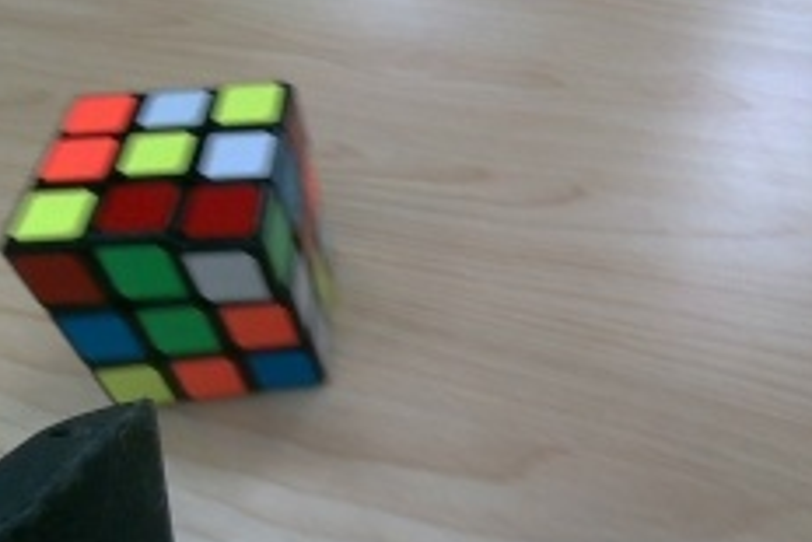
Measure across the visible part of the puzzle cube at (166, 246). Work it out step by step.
Real size: about 7.5 cm
Edge pixels: (156, 94), (177, 397)
Apparent size = sqrt((177 - 156)^2 + (397 - 94)^2) = 304 px
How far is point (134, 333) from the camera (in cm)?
17.9
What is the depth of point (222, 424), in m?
0.198
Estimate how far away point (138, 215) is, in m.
0.161
